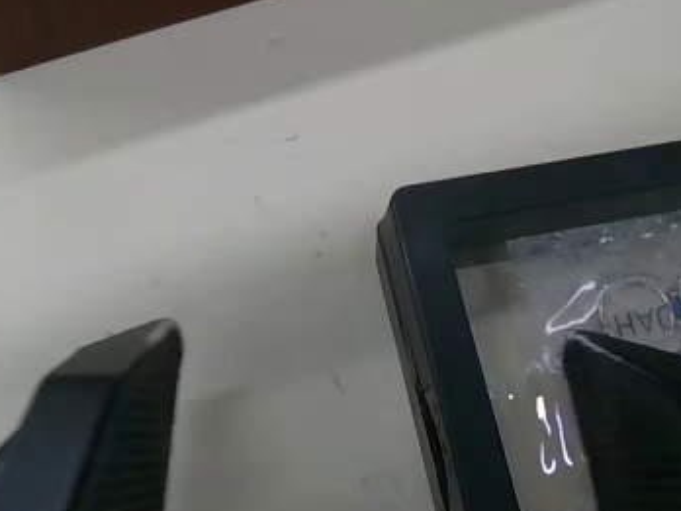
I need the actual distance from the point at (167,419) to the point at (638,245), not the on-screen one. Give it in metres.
It's about 0.072 m.

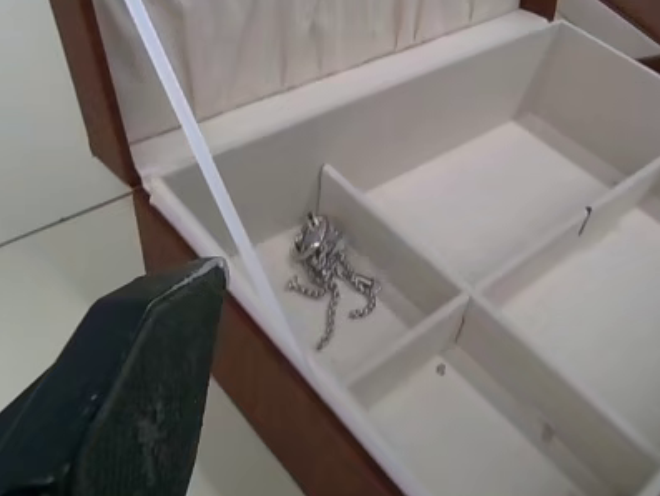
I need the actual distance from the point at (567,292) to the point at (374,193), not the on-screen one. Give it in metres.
It's about 0.089 m.

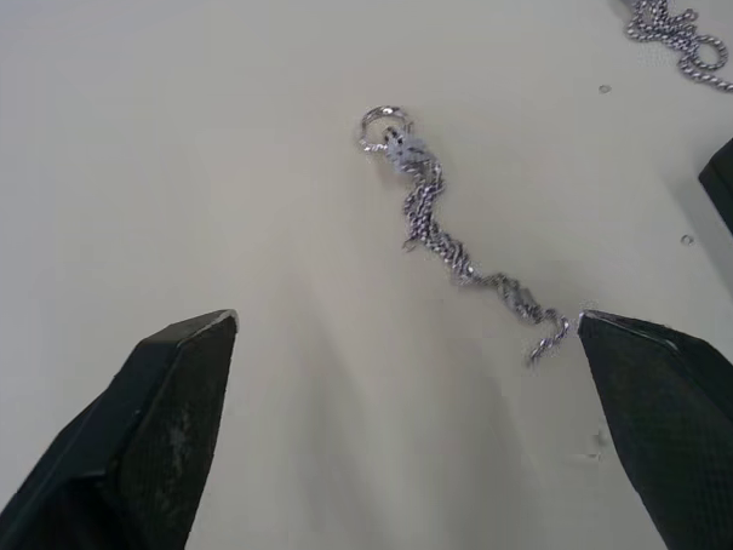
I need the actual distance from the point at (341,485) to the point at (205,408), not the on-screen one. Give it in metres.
It's about 0.062 m.

